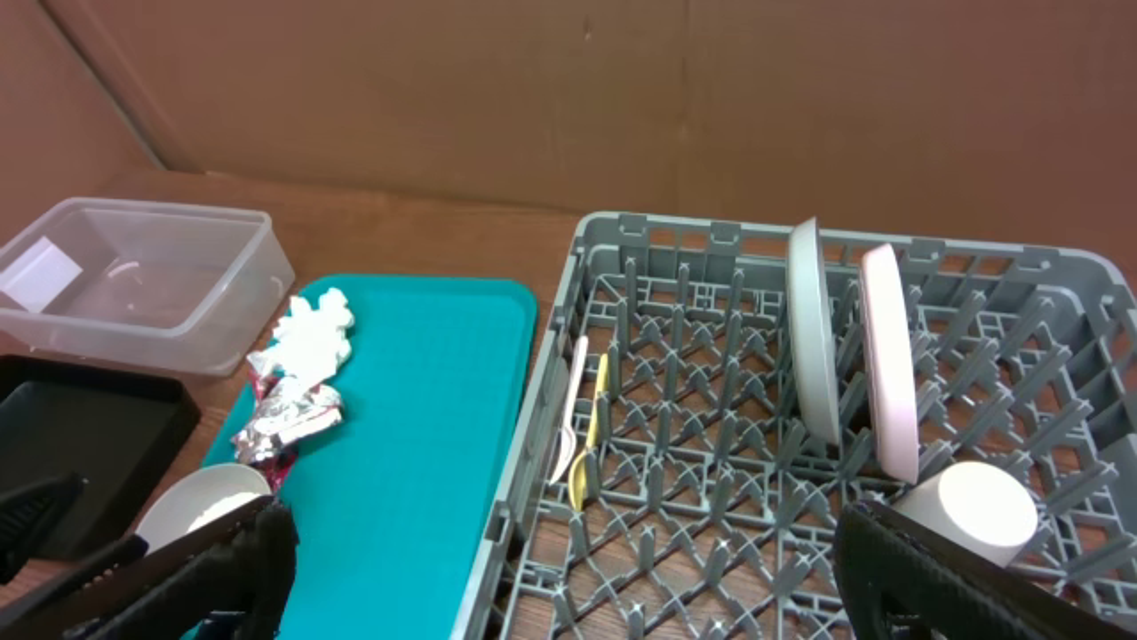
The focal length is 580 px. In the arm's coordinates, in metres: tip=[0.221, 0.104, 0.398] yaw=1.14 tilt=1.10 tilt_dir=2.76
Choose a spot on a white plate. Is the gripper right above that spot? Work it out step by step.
White plate: pixel (811, 328)
Going straight down, the gripper lands: below the picture
Offset right in the picture ≈ 0.145 m
Offset up in the picture ≈ 0.206 m
Picture right, in the arm's axes = (cos(yaw), sin(yaw)) = (cos(1.14), sin(1.14)) = (0.418, 0.909)
Picture up, in the arm's axes = (-sin(yaw), cos(yaw)) = (-0.909, 0.418)
Move = offset right × picture right + offset up × picture up = 0.145 × (0.418, 0.909) + 0.206 × (-0.909, 0.418) = (-0.127, 0.218) m
Target = tip + move = (0.221, 0.104) + (-0.127, 0.218) = (0.094, 0.322) m
Distance to move = √((-0.127)² + 0.218²) = 0.252 m
Lined up (within 0.02 m)? 0.252 ≥ 0.02, so no
